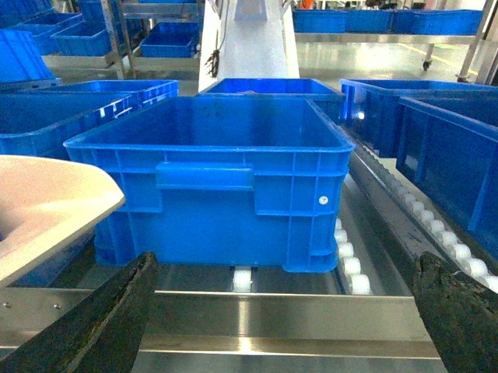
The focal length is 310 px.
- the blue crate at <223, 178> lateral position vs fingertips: Left: 4.2 cm.
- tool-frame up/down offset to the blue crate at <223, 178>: Down: 7.8 cm.
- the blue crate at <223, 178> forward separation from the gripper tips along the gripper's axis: 21.1 cm.
